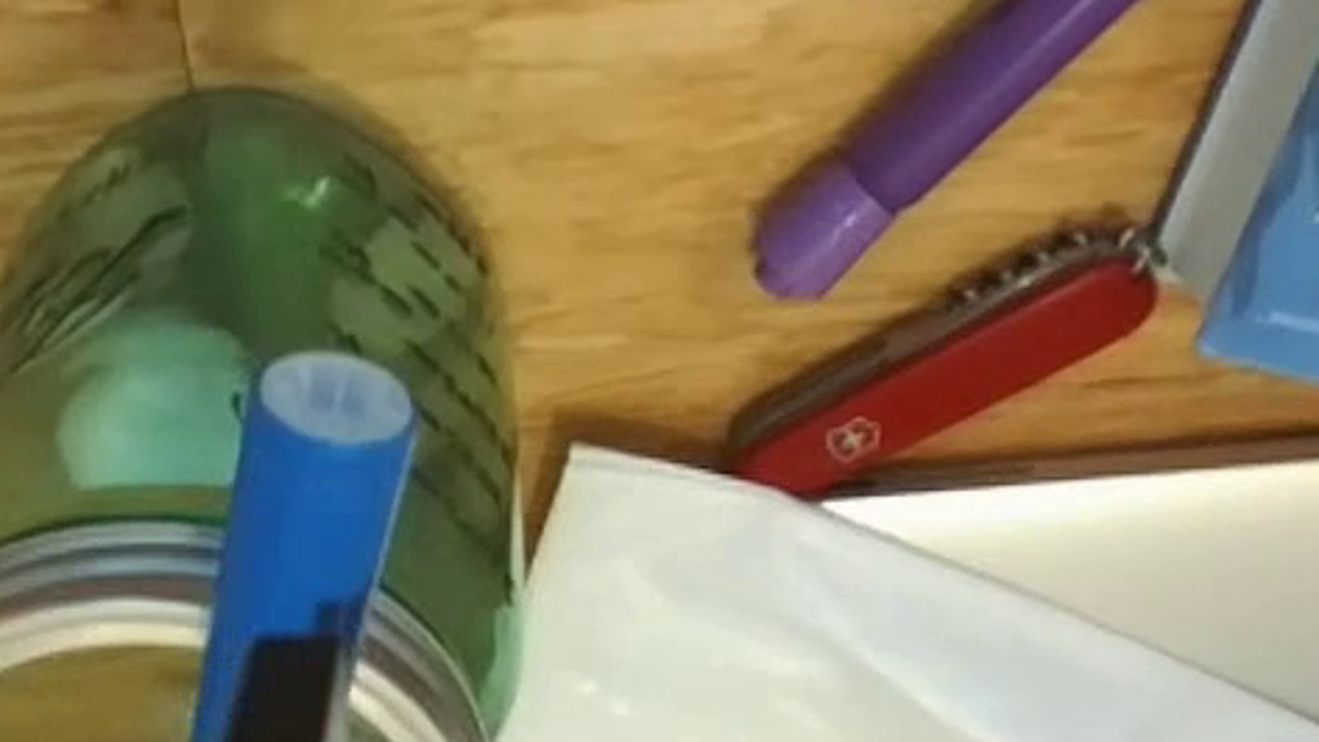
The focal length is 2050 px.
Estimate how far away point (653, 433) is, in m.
0.428
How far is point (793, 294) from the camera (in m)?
0.396
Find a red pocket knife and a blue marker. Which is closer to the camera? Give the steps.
Red pocket knife: at (1038, 311), depth ≈ 39.6 cm
Blue marker: at (308, 450), depth ≈ 20.9 cm
Comparison: 20.9 < 39.6
Closer to the camera: blue marker
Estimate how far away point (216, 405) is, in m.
0.281
